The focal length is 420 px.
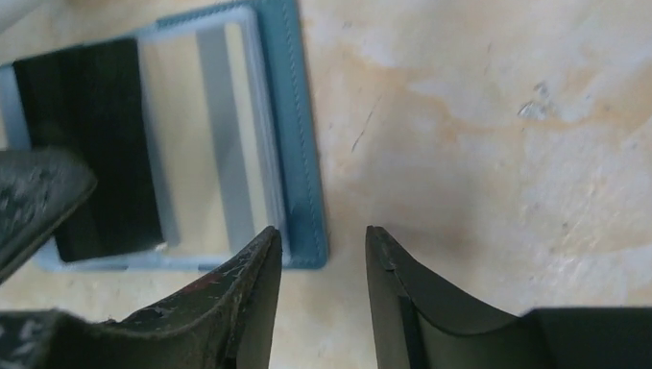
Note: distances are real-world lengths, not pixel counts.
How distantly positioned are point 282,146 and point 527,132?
8.5 cm

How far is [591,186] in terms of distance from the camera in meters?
0.126

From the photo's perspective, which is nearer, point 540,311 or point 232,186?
point 540,311

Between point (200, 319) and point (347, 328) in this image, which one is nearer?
point (200, 319)

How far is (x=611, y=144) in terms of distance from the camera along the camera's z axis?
4.80 inches

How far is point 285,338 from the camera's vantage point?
0.570 feet

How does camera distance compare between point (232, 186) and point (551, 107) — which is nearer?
point (551, 107)

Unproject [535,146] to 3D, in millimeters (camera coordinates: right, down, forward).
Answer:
(66, -12, 129)

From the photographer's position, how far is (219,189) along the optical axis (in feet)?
0.547

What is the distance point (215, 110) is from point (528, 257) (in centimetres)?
12.5

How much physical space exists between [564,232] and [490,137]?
0.038 metres

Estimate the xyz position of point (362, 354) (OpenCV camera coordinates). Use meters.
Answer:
(0.014, 0.066, 0.163)

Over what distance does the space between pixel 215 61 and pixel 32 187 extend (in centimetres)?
8.0

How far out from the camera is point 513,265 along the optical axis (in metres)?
0.138

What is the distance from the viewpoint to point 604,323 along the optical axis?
33 mm

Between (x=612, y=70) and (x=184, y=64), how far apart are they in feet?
0.483

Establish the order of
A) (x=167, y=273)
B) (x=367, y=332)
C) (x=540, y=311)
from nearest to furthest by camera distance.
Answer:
(x=540, y=311) < (x=367, y=332) < (x=167, y=273)

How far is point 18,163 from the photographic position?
100 mm

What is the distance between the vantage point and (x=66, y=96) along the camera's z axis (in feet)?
0.547

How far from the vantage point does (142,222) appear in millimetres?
174

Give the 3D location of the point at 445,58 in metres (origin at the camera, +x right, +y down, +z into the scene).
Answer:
(0.039, -0.042, 0.135)

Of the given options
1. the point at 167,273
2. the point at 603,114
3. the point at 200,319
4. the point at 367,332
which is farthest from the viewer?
the point at 167,273

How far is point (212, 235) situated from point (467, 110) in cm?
11.0
